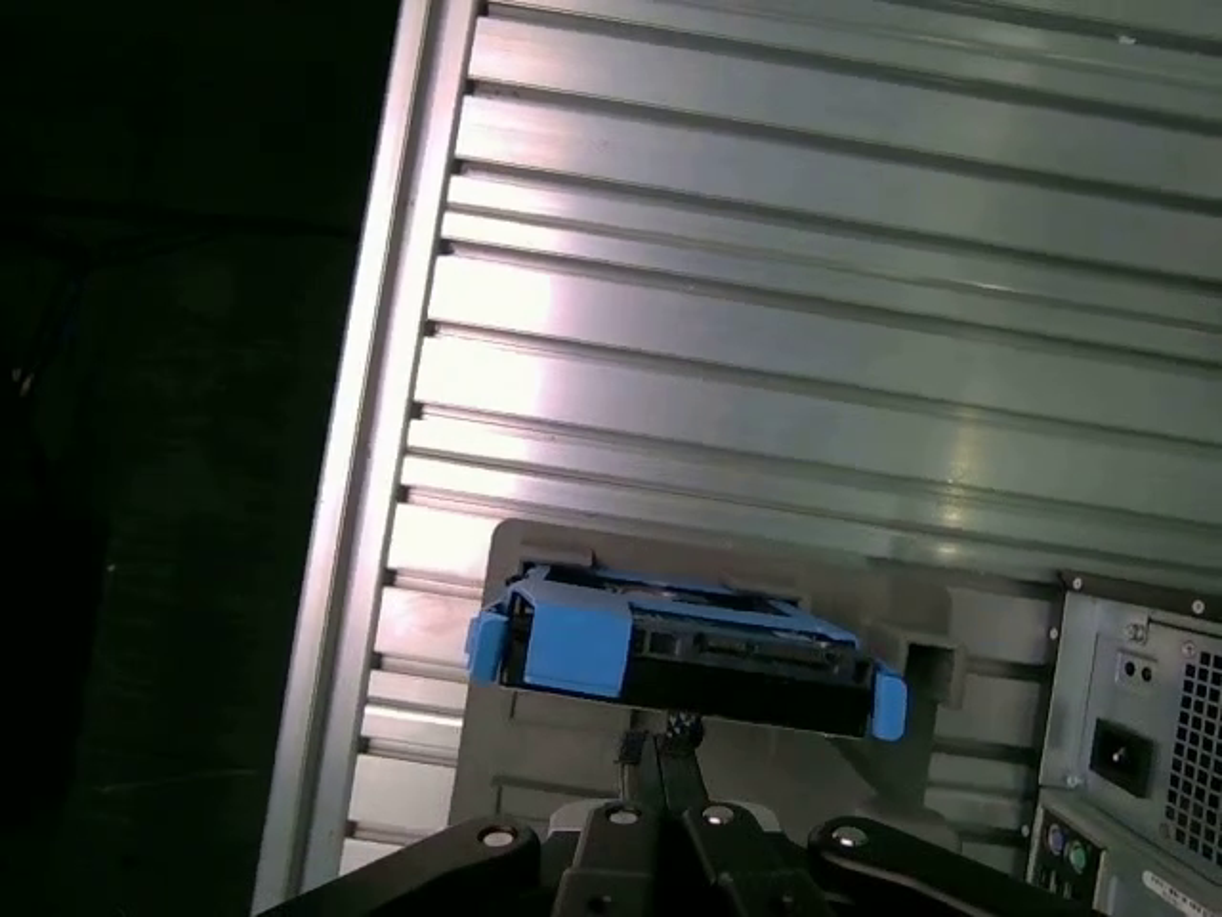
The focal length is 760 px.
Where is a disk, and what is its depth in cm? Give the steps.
Location: (678, 660)
Endpoints: (474, 617), (901, 677)
Span in the image = sqrt((901 - 474)^2 + (677 - 617)^2) = 431 px
True span ≈ 11.4 cm
Distance = focal length * true span / span in the image = 760 * 11.4 / 431 = 20.1 cm
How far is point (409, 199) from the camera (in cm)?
36.6
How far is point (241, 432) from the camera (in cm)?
118.3
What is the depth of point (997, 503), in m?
0.364
